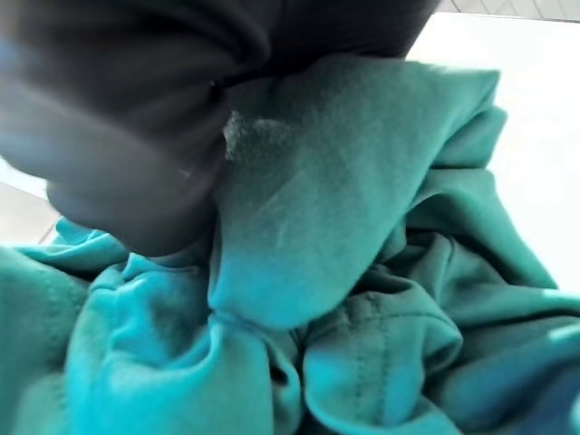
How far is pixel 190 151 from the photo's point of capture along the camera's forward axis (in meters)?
0.063

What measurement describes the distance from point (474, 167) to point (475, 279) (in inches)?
1.31

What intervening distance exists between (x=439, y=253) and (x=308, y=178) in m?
0.044

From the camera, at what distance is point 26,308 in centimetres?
8.3

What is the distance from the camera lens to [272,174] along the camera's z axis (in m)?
0.072

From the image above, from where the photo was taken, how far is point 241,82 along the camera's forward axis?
75 millimetres

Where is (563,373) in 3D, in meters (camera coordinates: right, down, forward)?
(0.074, 0.036, 0.071)

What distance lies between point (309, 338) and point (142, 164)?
0.191 feet

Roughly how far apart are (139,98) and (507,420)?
0.122 m

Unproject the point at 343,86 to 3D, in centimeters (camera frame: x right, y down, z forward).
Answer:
(1.8, -3.9, 7.6)

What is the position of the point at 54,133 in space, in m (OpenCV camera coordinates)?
(-0.043, -0.019, 0.055)

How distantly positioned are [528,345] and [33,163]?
12.9cm

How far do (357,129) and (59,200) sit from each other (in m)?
0.076

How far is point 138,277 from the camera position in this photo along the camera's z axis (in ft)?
0.259

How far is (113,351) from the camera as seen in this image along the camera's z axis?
0.071 metres

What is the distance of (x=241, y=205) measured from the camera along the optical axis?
7.1 centimetres

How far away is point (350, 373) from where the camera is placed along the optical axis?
6.9 centimetres

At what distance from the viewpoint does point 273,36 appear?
0.216 ft
